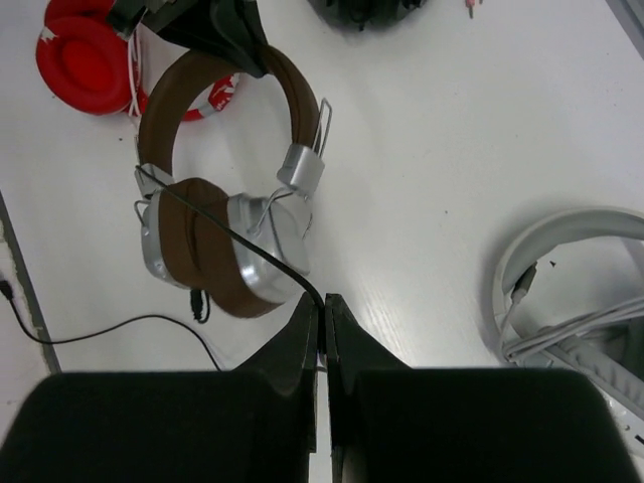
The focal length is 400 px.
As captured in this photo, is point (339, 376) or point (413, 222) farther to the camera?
point (413, 222)

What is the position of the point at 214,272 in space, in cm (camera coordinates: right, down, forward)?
(-6.6, 1.5, 22.9)

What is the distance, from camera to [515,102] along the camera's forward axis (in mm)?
421

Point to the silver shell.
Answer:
[270, 270]

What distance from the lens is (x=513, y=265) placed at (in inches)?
14.25

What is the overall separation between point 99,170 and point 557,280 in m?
0.490

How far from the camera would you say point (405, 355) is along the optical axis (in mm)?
386

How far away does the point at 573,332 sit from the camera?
0.311m

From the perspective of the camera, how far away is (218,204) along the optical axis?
234 mm

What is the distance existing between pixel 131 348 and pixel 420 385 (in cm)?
42.6

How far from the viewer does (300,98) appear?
10.08 inches

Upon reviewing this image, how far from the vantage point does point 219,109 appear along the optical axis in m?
0.423

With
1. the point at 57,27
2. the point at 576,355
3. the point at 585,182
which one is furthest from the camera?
the point at 585,182

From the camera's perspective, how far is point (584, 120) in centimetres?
41.6

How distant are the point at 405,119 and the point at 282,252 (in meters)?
0.266

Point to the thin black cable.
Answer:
(232, 233)

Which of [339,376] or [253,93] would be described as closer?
[339,376]

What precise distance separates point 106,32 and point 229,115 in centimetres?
13.3

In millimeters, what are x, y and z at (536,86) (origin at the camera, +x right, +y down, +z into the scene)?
(224, -173, 423)
